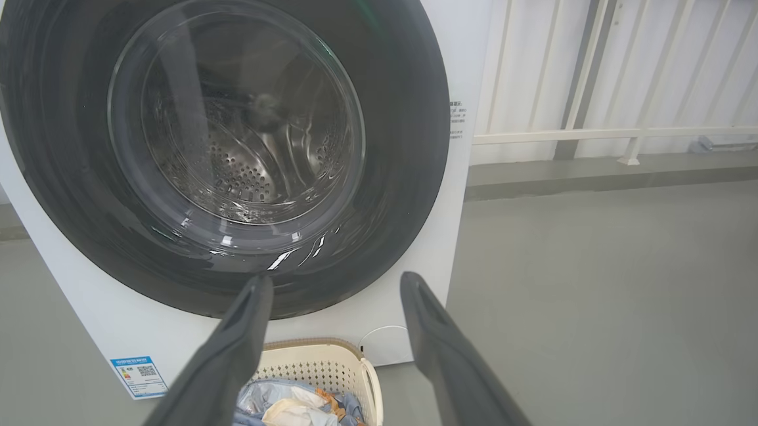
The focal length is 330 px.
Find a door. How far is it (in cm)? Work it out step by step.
Location: (411, 160)
Edge pixels: (16, 158), (445, 158)
Span in the image = 445 − 16 = 429 px
Physical span ≈ 45.9 cm
Distance from the camera = focal length × physical span ÷ span in the image = 330 × 45.9 ÷ 429 = 35.3 cm
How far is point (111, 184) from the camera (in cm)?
37.2
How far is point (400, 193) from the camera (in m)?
0.393
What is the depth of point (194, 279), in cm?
42.3
